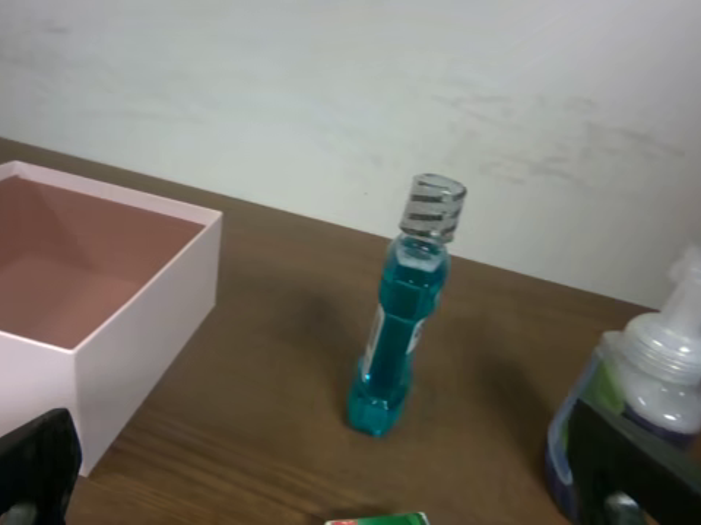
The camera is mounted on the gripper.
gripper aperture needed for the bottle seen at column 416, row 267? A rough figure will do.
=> The true width of the bottle seen at column 416, row 267 is 3 cm.
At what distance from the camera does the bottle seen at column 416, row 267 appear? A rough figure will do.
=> The distance from the camera to the bottle seen at column 416, row 267 is 27 cm.
